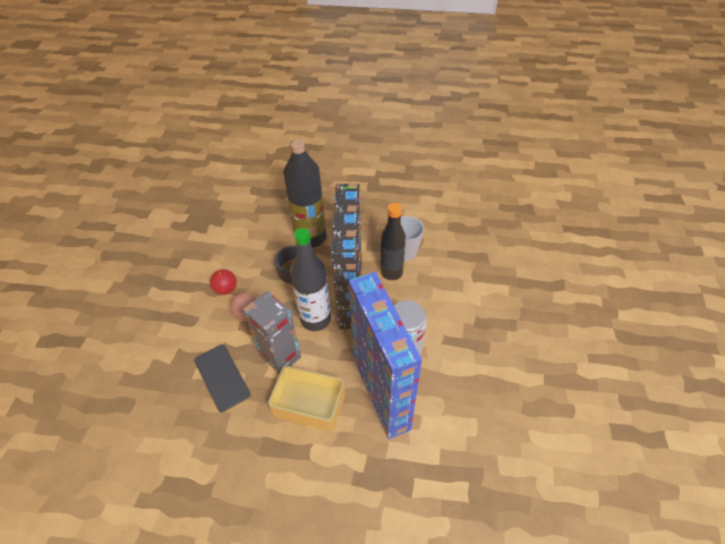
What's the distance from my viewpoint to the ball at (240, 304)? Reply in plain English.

From the viewpoint of this photo, the ball at (240, 304) is 117.0 centimetres away.

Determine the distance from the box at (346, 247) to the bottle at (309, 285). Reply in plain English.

The straight-line distance between the box at (346, 247) and the bottle at (309, 285) is 12.7 centimetres.

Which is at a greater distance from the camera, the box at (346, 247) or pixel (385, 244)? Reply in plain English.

Of the box at (346, 247) and pixel (385, 244), the more remote from the camera is pixel (385, 244).

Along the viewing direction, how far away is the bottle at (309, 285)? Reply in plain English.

In this image, the depth of the bottle at (309, 285) is roughly 105.2 centimetres.

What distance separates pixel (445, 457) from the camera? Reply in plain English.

Seen from the camera, pixel (445, 457) lies at a depth of 100.3 centimetres.

